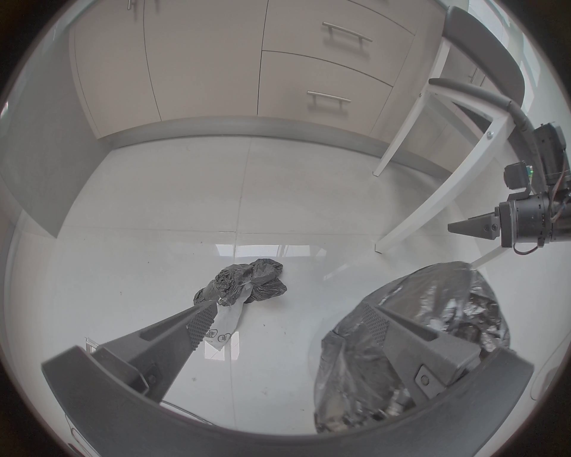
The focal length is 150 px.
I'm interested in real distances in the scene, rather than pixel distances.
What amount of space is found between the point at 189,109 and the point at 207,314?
0.642 meters

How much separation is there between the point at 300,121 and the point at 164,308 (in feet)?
2.257

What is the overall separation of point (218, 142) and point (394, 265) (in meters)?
0.749

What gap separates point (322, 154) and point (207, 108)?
0.470 m

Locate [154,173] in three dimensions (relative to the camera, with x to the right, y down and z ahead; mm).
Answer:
(-457, -195, 415)

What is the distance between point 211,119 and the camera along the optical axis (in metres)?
0.482

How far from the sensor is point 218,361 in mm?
215

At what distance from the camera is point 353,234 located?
1.340 ft

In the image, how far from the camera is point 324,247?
37.2 centimetres

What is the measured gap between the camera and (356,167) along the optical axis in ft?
1.916

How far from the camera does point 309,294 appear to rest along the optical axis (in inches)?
12.24

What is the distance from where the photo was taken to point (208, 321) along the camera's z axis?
0.082 meters

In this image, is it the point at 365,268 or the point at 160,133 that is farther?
the point at 160,133

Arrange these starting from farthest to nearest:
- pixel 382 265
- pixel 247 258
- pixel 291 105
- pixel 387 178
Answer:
pixel 387 178 → pixel 291 105 → pixel 382 265 → pixel 247 258

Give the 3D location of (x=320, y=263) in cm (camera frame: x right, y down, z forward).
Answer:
(8.2, 8.0, 35.0)

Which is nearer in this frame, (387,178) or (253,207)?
(253,207)

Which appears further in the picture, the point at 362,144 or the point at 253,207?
the point at 362,144

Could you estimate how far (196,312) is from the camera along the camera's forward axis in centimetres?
7.2

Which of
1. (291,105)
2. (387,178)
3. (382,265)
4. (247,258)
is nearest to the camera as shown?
(247,258)

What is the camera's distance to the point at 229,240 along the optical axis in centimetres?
34.4

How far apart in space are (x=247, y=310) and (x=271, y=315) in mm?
49

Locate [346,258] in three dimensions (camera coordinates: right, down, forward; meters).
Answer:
(0.151, 0.073, 0.367)

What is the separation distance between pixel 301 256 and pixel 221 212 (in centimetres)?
23.0
